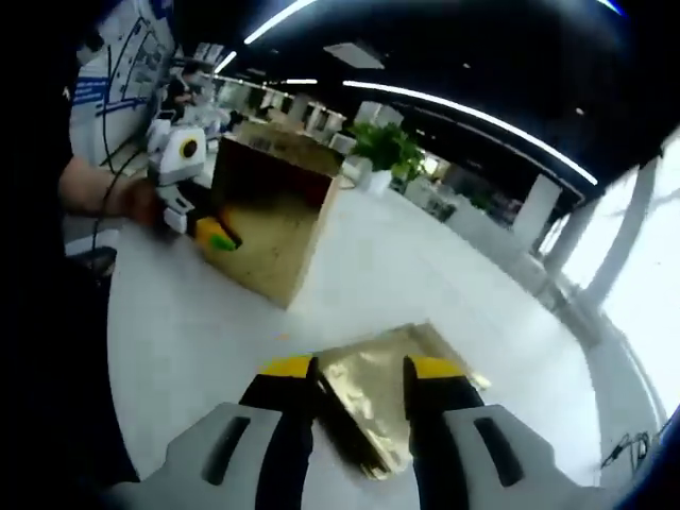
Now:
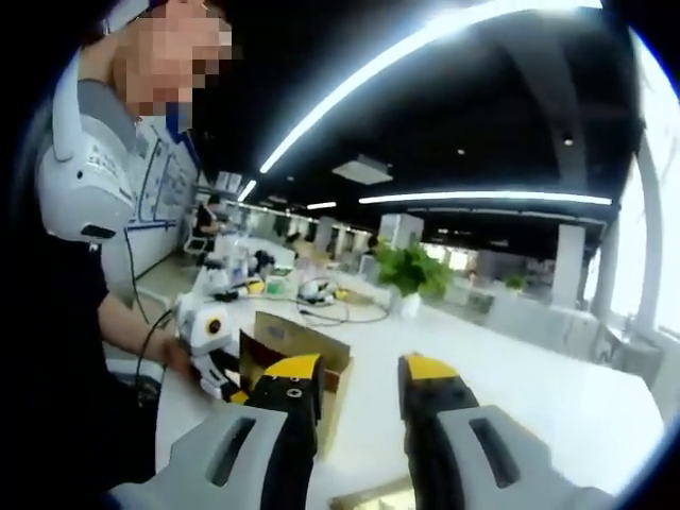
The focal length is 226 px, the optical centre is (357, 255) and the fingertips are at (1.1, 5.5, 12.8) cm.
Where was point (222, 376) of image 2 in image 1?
[189, 203]
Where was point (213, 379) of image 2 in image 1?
[178, 207]
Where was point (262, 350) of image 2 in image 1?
[247, 155]
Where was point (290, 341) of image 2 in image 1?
[277, 155]
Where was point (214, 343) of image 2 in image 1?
[185, 171]
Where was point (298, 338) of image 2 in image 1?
[285, 153]
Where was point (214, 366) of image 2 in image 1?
[181, 195]
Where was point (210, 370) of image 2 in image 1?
[177, 198]
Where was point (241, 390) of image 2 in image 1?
[211, 216]
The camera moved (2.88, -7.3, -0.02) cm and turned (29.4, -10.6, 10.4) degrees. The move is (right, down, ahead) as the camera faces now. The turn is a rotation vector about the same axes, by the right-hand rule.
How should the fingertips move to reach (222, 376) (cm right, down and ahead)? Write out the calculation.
Match in image 1: (189, 203)
Lens distortion: too large to triangulate
Depth by eye ~ 22.3 cm
Right of the camera ~ -17.5 cm
Down from the camera ~ 15.7 cm
Offset = (right, down, depth) - fingertips = (-17.5, 15.7, 22.3) - (1.1, 5.5, 12.8) = (-18.6, 10.2, 9.5) cm
Between the fingers? no
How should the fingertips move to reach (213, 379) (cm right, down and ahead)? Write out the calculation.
Match in image 1: (178, 207)
Lens distortion: too large to triangulate
Depth by eye ~ 20.8 cm
Right of the camera ~ -18.2 cm
Down from the camera ~ 15.6 cm
Offset = (right, down, depth) - fingertips = (-18.2, 15.6, 20.8) - (1.1, 5.5, 12.8) = (-19.3, 10.1, 8.0) cm
Between the fingers? no
